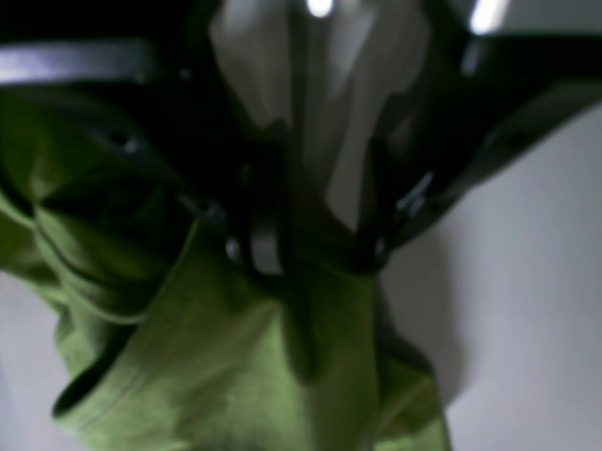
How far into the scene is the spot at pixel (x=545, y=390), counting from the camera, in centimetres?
9.8cm

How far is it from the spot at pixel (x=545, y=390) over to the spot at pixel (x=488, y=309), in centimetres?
2.6cm

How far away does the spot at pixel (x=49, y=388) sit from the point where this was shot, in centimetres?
35.9cm

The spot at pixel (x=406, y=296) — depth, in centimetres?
11.9cm

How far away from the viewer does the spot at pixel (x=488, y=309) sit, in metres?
0.104m

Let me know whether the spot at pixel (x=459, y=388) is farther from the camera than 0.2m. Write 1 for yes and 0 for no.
0

